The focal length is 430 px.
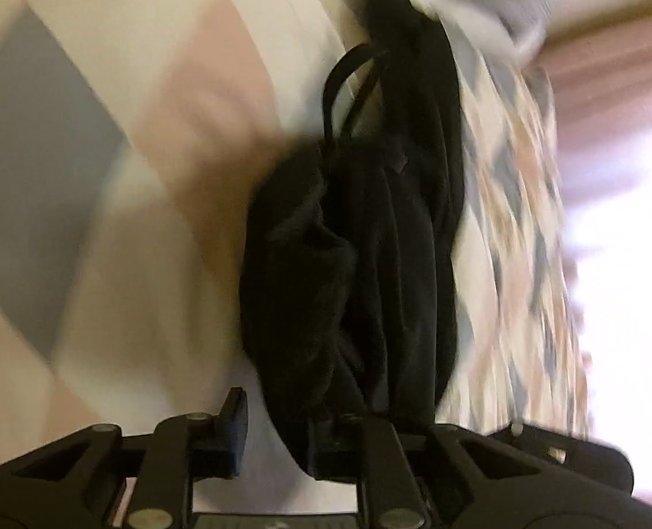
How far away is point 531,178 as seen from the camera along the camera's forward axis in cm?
80.9

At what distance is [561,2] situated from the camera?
112.9cm

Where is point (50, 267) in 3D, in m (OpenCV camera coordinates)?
(-0.147, -0.001, 0.198)

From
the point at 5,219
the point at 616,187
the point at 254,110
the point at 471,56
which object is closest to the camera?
the point at 5,219

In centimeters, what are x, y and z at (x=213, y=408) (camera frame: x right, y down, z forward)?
(-7.5, 9.7, 27.2)

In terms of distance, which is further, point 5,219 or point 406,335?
point 406,335

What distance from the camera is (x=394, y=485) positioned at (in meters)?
0.07

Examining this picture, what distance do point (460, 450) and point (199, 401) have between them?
0.22 m

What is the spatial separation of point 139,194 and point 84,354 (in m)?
0.10

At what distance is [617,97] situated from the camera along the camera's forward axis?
4.457ft

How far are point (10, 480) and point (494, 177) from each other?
2.436ft

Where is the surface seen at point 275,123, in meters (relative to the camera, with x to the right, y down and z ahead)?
(-0.036, -0.105, 0.307)

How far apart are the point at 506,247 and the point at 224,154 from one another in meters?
0.57

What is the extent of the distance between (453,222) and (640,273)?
160.6 centimetres

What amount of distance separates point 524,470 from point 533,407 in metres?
0.91

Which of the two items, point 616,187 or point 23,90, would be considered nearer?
point 23,90

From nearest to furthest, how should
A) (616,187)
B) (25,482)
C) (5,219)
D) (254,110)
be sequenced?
(25,482), (5,219), (254,110), (616,187)

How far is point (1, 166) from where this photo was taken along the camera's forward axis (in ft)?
0.60

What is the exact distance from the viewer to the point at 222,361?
0.28 metres

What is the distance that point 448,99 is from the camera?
0.47m

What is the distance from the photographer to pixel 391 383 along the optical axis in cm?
35.0

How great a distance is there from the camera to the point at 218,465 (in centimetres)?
9.3

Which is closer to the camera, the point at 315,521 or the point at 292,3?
the point at 315,521
